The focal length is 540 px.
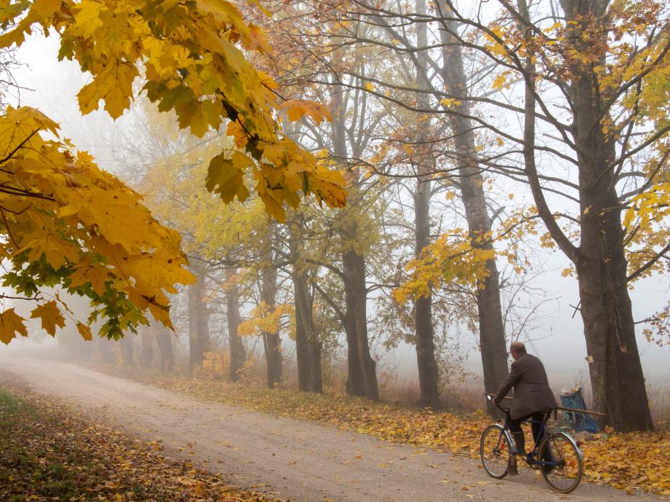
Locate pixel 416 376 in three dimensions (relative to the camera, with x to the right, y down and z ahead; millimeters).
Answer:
(3609, 5587, 24141)

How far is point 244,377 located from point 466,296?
35.8 ft

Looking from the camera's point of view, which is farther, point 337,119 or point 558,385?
point 558,385

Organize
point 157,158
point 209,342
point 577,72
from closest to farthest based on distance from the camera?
point 577,72
point 157,158
point 209,342

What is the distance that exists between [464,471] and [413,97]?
10581 millimetres

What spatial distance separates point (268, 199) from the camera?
200 centimetres

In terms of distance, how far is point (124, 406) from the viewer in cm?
1407

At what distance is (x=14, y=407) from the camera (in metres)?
13.1

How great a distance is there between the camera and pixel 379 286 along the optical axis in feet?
55.0

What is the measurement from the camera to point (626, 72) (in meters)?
9.30

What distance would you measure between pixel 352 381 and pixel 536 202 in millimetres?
8997

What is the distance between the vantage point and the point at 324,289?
1811 centimetres

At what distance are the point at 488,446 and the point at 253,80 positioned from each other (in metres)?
7.16

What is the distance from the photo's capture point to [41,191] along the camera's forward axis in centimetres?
208

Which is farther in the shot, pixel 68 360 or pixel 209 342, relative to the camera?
pixel 68 360

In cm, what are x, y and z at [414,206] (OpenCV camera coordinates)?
(240, -135, 1662)

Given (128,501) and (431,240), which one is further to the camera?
(431,240)

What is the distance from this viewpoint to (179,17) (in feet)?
4.96

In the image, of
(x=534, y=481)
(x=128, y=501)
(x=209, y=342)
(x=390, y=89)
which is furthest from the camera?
(x=209, y=342)

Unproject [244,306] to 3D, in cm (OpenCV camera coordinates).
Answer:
(-459, 281, 2704)

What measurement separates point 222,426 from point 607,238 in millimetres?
8581

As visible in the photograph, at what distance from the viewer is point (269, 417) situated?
40.8ft

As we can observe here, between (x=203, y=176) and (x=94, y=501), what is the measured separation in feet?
39.2
